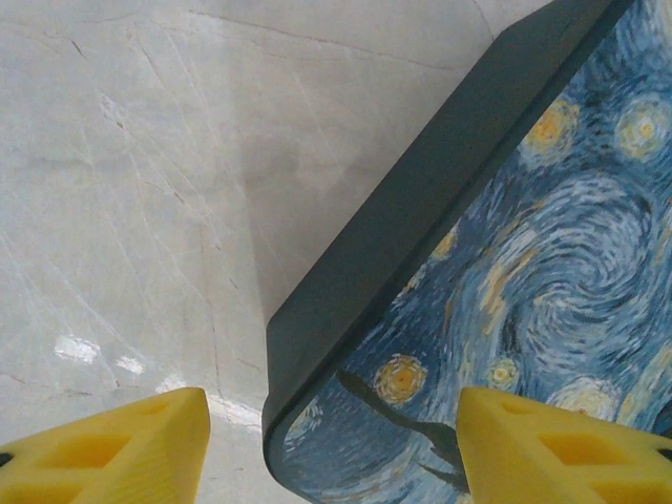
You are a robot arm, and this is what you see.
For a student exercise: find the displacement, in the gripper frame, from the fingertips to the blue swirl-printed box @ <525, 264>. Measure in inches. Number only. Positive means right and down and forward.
1.8, -1.0, 0.8
